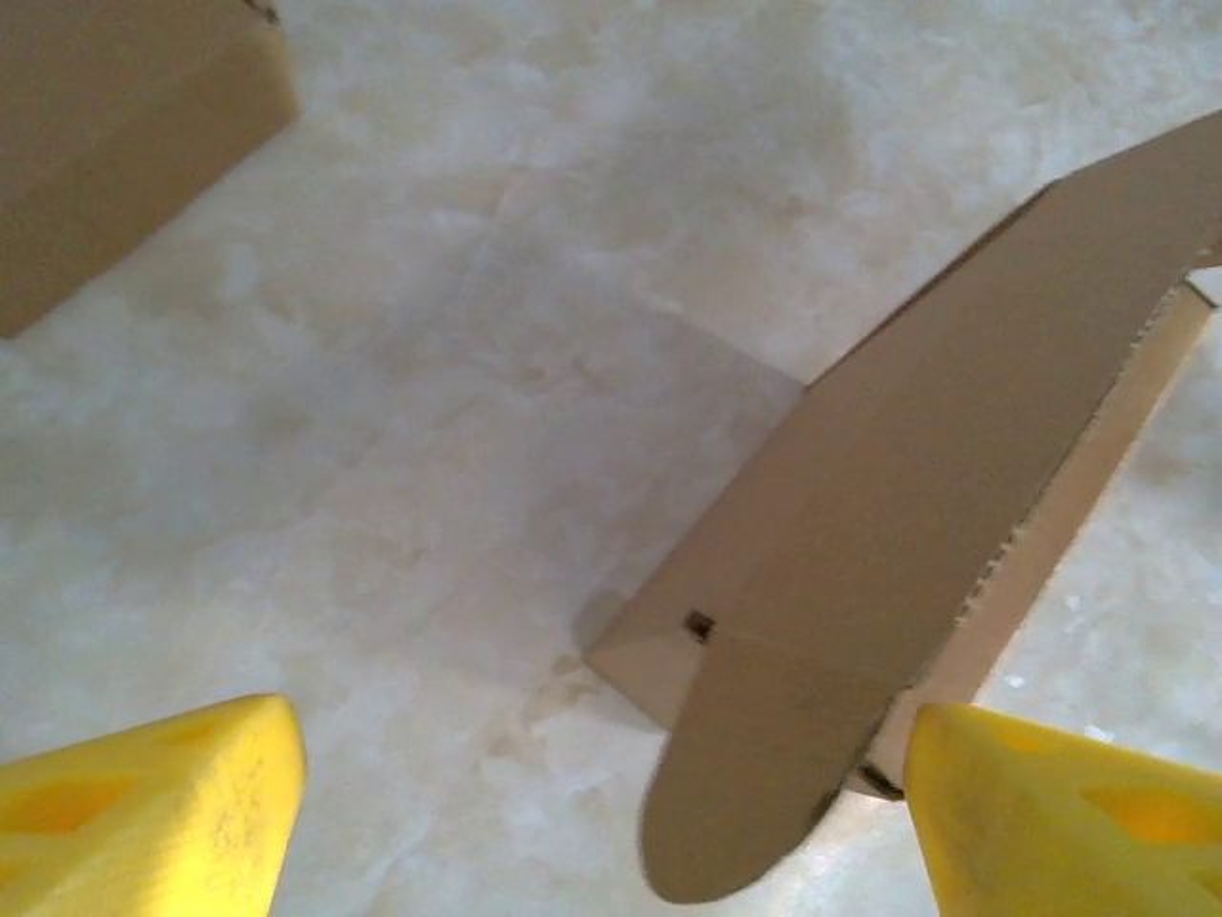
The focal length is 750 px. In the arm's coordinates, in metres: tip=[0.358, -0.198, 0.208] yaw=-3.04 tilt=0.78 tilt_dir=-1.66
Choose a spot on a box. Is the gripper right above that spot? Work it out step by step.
Box: at (134, 100)
Spot straight below the gripper: (505, 715)
Gap right in the image ≈ -0.138 m
Gap up in the image ≈ 0.200 m
Image right, in the arm's axes = (cos(yaw), sin(yaw)) = (cos(-3.04), sin(-3.04)) = (-0.995, -0.101)
Image up, in the arm's axes = (-sin(yaw), cos(yaw)) = (0.101, -0.995)
Move = gap right × image right + gap up × image up = -0.138 × (-0.995, -0.101) + 0.200 × (0.101, -0.995) = (0.158, -0.185) m
Target = tip + move = (0.358, -0.198) + (0.158, -0.185) = (0.516, -0.383) m
Distance to move = √(0.158² + (-0.185)²) = 0.243 m
Lined up (within 0.02 m)? 0.243 ≥ 0.02, so no
